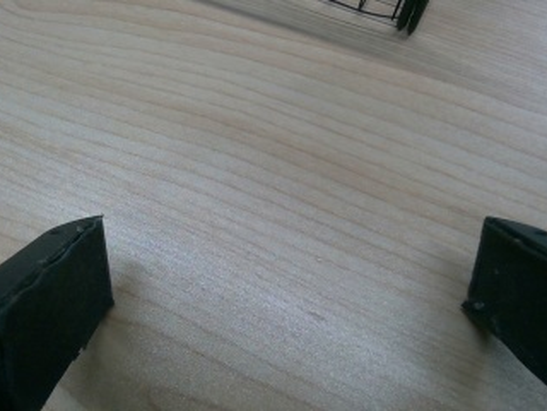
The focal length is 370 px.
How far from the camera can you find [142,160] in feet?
0.376

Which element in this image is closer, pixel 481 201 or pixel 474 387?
pixel 474 387

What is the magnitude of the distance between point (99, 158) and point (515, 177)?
12.9cm

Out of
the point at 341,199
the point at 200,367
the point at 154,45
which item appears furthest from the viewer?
the point at 154,45

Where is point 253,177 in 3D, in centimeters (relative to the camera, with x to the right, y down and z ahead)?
(-0.6, -0.9, 11.3)

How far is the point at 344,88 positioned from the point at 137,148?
0.074 metres

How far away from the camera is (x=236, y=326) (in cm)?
9.3

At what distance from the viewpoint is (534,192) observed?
115 millimetres

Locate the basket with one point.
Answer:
[394, 9]

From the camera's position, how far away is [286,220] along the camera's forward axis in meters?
0.107

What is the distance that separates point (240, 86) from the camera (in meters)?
0.131

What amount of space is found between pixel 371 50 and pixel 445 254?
0.081 meters

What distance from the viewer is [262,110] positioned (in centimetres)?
12.6

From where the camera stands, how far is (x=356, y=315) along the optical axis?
0.096m

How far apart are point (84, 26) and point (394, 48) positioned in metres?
0.121

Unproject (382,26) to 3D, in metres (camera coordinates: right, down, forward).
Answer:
(0.043, -0.071, 0.148)

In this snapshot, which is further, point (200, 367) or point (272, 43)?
point (272, 43)

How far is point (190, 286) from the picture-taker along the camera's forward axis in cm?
9.7
